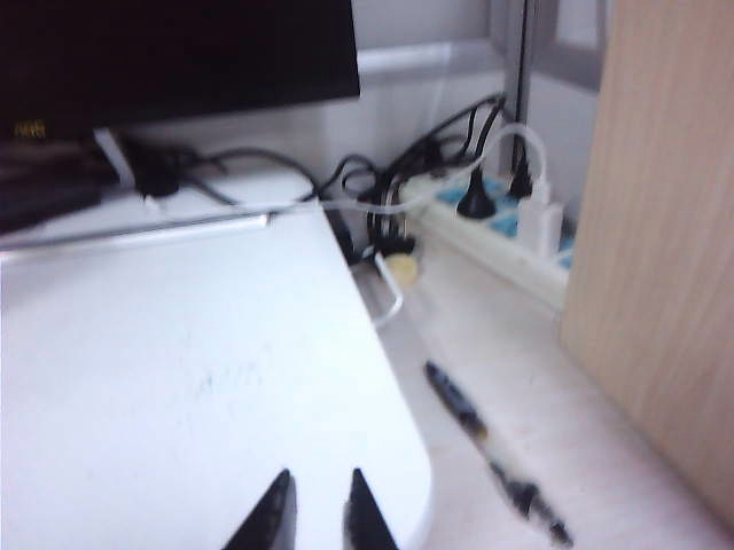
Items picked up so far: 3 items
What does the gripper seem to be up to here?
Possibly reaching over a desk

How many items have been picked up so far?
So far, 3 items have been picked up.

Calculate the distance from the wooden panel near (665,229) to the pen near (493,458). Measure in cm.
15.0

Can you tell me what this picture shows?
A blurry view of a cluttered desk with a white board-like surface, a dark monitor, tangled cables, a power strip and dark pen-like objects lying beside a wood-grain panel.

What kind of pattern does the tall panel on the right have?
Light wood grain

